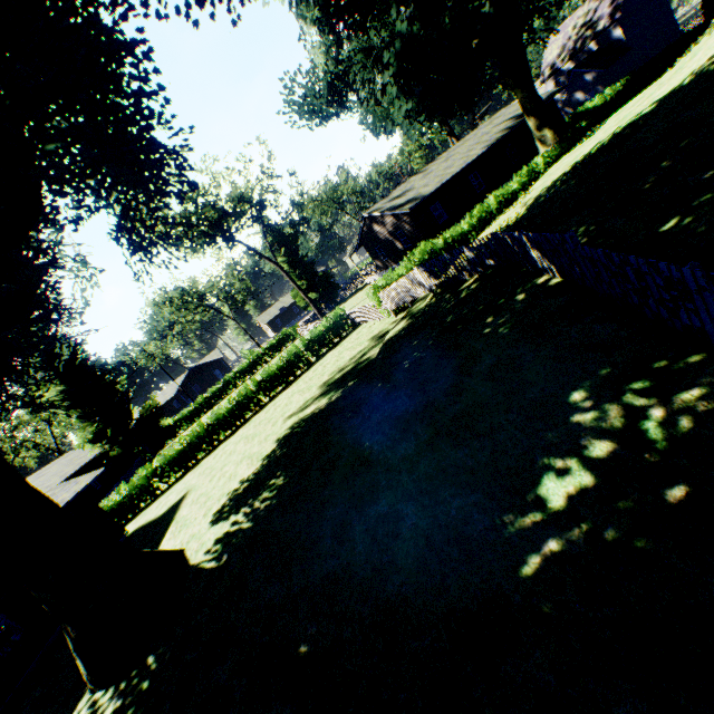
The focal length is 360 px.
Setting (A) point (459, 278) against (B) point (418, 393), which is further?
(A) point (459, 278)

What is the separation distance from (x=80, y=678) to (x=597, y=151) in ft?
76.4

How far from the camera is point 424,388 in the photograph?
31.4ft

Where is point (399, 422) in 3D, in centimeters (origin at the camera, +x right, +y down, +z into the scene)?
(111, 169, 926)

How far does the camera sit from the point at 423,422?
841cm

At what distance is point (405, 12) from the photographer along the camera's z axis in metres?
21.9

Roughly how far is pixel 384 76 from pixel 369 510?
20970 millimetres

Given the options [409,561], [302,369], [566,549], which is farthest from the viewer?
[302,369]

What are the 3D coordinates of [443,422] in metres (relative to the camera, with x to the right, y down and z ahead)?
(1.89, 1.43, 7.82)

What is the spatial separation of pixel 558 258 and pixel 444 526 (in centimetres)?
589

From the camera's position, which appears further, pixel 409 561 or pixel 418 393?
pixel 418 393

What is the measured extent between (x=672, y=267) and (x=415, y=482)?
5363 millimetres

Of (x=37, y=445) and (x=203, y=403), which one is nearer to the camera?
(x=203, y=403)

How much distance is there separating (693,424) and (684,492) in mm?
836

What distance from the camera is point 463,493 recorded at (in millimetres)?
6176

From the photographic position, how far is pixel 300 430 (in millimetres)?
15188

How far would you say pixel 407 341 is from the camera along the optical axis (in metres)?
14.0

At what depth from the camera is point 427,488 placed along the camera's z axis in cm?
686

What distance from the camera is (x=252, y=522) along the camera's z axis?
35.3 feet

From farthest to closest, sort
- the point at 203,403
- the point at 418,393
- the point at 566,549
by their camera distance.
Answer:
1. the point at 203,403
2. the point at 418,393
3. the point at 566,549

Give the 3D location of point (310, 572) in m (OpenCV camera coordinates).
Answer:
(-0.93, 4.32, 7.14)

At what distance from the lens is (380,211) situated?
102 feet

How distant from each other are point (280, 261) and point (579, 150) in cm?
3955
